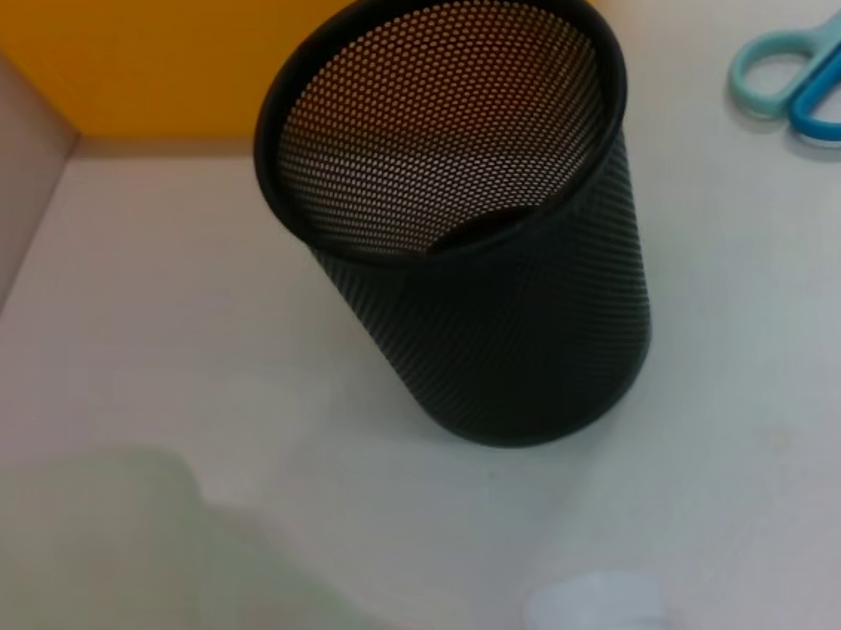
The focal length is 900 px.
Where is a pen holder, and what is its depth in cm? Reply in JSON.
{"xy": [440, 150], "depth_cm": 26.0}
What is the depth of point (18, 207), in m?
0.347
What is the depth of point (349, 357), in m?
0.290
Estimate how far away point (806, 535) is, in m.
0.229
